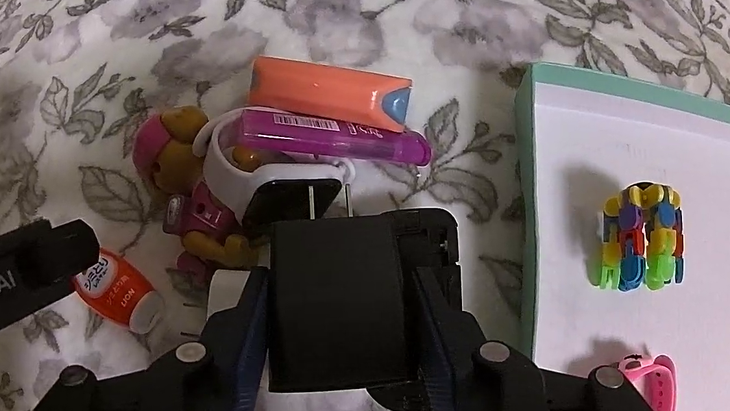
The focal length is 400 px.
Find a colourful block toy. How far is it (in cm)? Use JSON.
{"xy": [643, 237], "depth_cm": 12.1}
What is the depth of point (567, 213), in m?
0.159
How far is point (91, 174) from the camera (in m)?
0.189
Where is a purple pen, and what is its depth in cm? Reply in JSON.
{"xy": [257, 129], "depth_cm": 14.6}
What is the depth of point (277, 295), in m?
0.105
